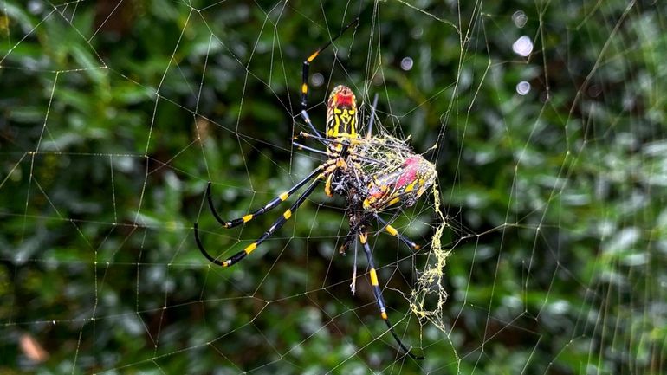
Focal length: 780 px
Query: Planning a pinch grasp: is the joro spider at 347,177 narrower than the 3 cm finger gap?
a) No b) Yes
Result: a
